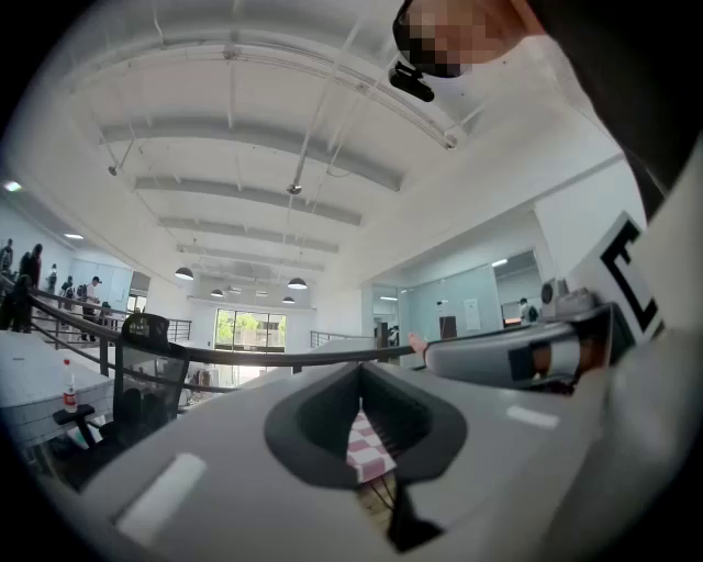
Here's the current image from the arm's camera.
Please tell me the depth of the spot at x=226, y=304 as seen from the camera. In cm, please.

Around 472.5 cm.

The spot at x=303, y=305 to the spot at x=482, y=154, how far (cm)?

Roughly 633.2 cm.

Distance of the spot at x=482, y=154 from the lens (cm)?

Estimated at 145.3 cm.

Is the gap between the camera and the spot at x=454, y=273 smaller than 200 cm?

no

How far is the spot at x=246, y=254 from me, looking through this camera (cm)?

480.2 cm or so.

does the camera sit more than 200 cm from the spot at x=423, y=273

yes

